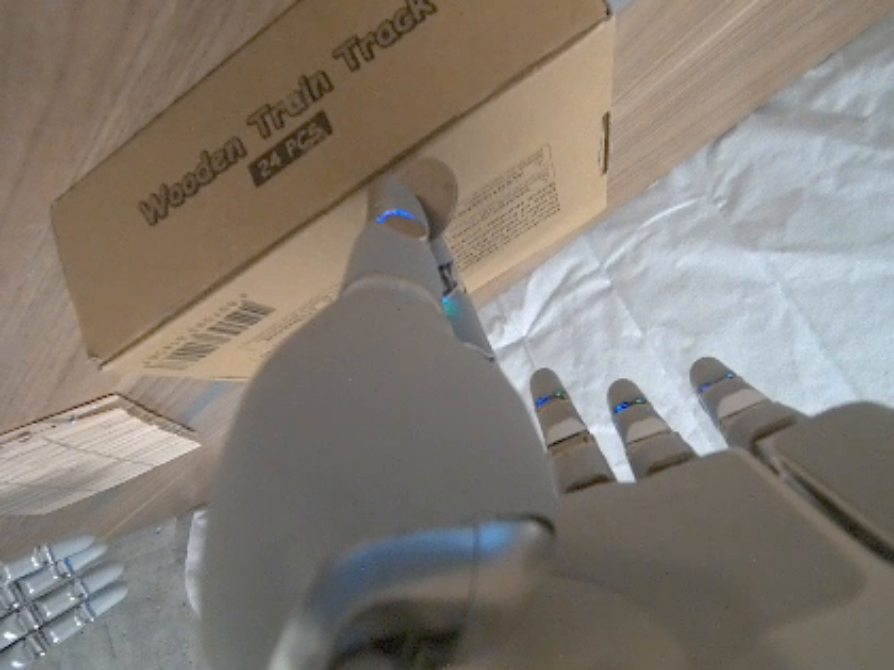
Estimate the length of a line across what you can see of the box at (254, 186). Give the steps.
Actual size ≈ 20.1 cm
Opposite edges: (62, 259), (612, 52)
Size in pixels = √((612 − 62)² + (259 − 52)²) = 588 px
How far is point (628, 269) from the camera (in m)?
0.48
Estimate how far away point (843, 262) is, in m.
0.39
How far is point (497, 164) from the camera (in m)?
0.17
